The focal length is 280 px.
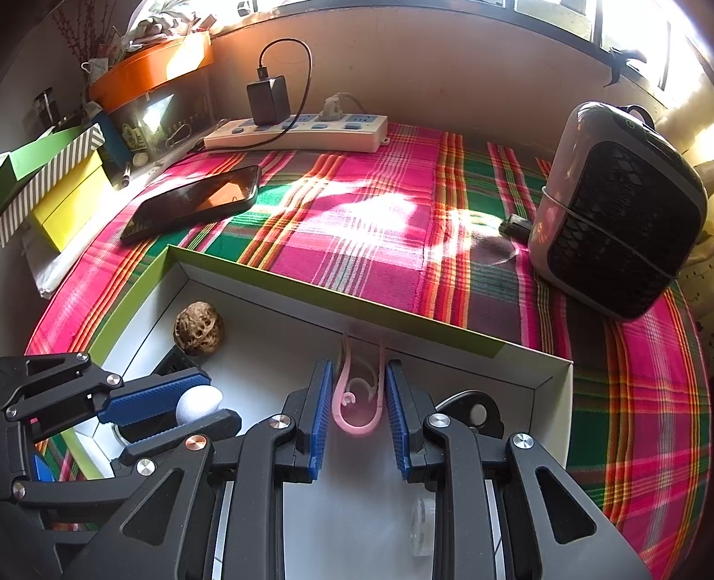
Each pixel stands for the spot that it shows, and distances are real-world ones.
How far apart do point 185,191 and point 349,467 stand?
0.969 feet

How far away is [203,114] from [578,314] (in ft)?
2.113

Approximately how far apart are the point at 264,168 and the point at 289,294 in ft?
0.686

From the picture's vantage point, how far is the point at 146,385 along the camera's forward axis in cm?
9.3

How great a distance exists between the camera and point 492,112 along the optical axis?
0.312m

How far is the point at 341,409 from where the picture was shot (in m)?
0.111

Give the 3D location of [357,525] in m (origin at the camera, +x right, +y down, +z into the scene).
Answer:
(0.000, 0.102, 0.089)

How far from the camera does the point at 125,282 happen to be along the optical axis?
0.607 ft

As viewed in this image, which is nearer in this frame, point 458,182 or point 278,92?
point 458,182

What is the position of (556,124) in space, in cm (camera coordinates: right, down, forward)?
(29.1, -24.4, 27.3)

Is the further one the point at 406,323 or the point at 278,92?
the point at 278,92

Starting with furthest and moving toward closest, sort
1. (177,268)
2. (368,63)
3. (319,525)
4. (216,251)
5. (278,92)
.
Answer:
(368,63) > (278,92) > (216,251) > (177,268) > (319,525)

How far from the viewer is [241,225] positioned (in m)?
0.213

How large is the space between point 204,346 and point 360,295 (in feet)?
0.308

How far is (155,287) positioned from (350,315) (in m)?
0.132

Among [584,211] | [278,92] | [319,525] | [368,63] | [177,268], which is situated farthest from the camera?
[368,63]

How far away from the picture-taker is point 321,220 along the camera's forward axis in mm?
210

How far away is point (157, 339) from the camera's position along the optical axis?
0.148 metres

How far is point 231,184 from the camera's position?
239mm

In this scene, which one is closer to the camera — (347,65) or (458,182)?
(458,182)

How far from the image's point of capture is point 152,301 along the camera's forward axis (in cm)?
14.8

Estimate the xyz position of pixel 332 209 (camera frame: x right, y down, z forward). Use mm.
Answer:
(-19, -65, 218)

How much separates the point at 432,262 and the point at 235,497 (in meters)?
0.169
